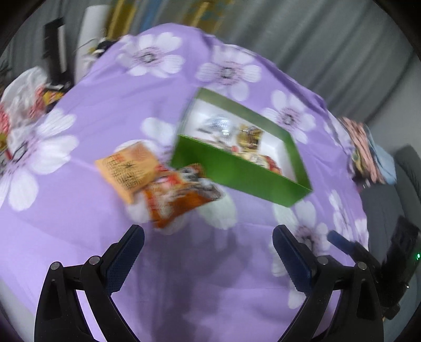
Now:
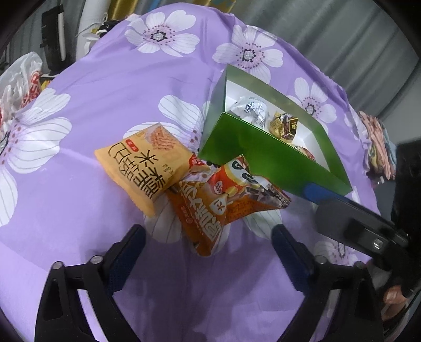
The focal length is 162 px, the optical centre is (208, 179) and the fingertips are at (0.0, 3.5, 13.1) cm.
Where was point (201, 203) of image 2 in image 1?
[160, 195]
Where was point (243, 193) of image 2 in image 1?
[189, 189]
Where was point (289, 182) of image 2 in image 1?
[246, 185]
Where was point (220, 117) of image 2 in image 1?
[178, 137]
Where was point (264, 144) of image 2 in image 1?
[218, 156]
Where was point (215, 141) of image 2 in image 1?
[180, 153]
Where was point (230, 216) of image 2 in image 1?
[184, 205]
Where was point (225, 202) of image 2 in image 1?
[176, 195]
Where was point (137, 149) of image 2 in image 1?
[122, 160]
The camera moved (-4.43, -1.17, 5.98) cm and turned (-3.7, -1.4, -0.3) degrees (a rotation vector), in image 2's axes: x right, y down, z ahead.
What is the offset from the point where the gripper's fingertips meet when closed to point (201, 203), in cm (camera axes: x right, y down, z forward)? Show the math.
In image 1: (160, 195)
Lens distortion: small
Without the rotation = (160, 195) rotated by (3.7, 1.4, 0.3) degrees = (164, 184)
Disparity in x = 164 - 201 = -37 px
Pixels from centre = 164 - 208 = -44 px
Depth = (focal length · move right - pixels from centre · move ahead) / disparity = (162 · (-4.43) - (-44) · 5.98) / (-37) = (-717.66 - (-263.12)) / (-37) = -454.54 / (-37) = 12.3 cm
Right of the camera = (x - centre x) · depth / focal length = (201 - 208) · 12.3 / 162 = -0.5 cm
Down from the camera = (y - centre y) · depth / focal length = (203 - 179) · 12.3 / 162 = 1.8 cm
From the fingertips = (right, down, depth) - fingertips = (-0.5, 1.8, 12.3) - (0.0, 3.5, 13.1) = (-0.5, -1.7, -0.8) cm
Between the fingers? maybe
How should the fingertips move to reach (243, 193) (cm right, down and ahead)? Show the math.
In image 1: (189, 189)
Lens distortion: small
Without the rotation = (189, 189) rotated by (3.7, 1.4, 0.3) degrees = (193, 178)
Disparity in x = 193 - 243 = -50 px
Pixels from centre = 193 - 208 = -15 px
Depth = (focal length · move right - pixels from centre · move ahead) / disparity = (162 · (-4.43) - (-15) · 5.98) / (-50) = (-717.66 - (-89.7)) / (-50) = -627.96 / (-50) = 12.6 cm
Right of the camera = (x - centre x) · depth / focal length = (243 - 208) · 12.6 / 162 = 2.7 cm
Down from the camera = (y - centre y) · depth / focal length = (193 - 179) · 12.6 / 162 = 1.1 cm
From the fingertips = (right, down, depth) - fingertips = (2.7, 1.1, 12.6) - (0.0, 3.5, 13.1) = (2.7, -2.4, -0.5) cm
Between the fingers? no
